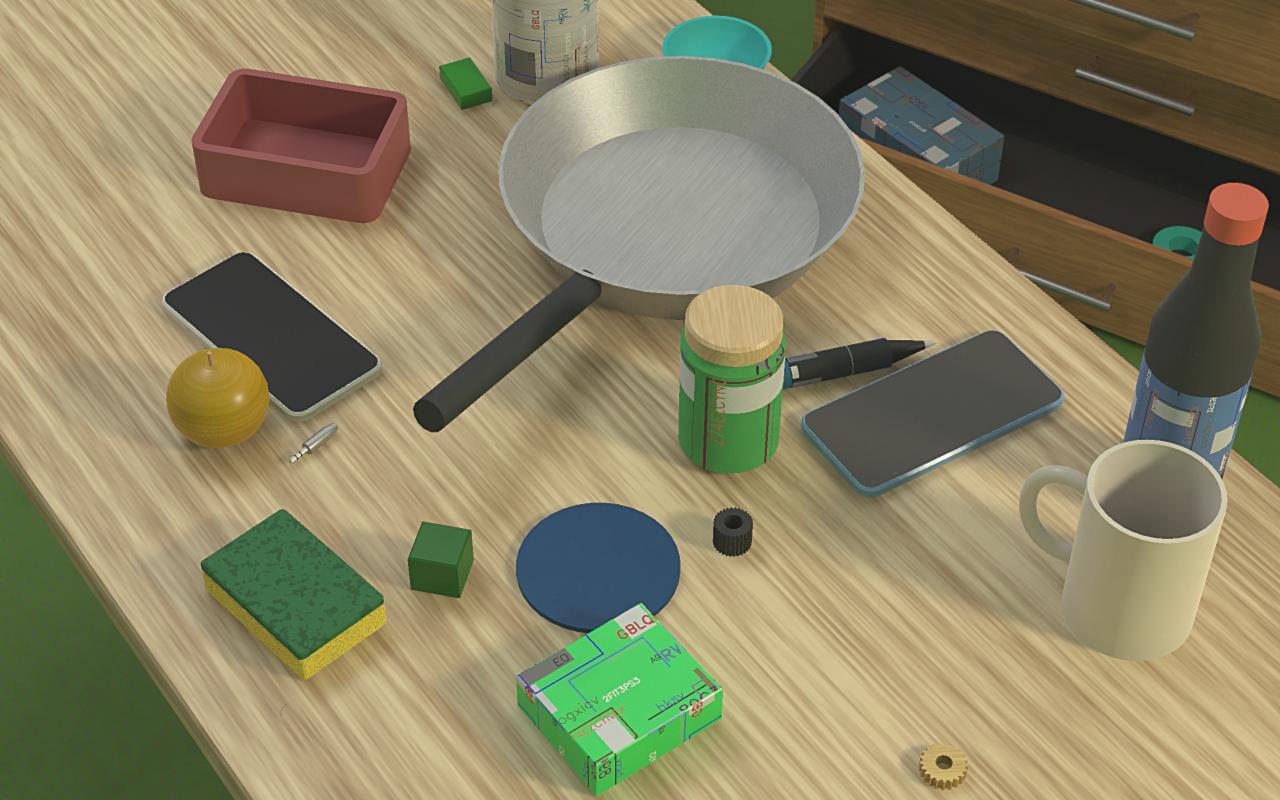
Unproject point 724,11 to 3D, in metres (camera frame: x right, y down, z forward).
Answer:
(0.102, -0.468, 2.731)

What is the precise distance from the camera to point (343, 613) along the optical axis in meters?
1.252

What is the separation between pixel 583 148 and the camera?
1.559 m

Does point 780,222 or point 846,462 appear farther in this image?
point 780,222

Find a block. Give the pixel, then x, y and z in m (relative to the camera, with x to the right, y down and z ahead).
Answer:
(465, 83), at (-0.123, -0.223, 1.598)

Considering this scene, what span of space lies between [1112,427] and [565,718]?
1.337ft

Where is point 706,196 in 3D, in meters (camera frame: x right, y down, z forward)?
(0.045, -0.137, 1.528)

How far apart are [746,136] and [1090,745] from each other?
53.4cm

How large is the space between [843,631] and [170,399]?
420 millimetres

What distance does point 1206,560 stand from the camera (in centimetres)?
121.9

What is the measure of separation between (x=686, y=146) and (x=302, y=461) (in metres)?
0.374

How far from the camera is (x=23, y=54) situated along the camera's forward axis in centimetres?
163.9

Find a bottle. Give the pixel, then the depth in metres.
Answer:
(1205,336), 1.221 metres

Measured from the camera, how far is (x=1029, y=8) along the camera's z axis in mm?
2247

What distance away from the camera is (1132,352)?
2.329 metres

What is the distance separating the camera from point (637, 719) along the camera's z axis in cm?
119.8

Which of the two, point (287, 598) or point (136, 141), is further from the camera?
point (136, 141)

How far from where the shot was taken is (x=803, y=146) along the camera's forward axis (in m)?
1.543
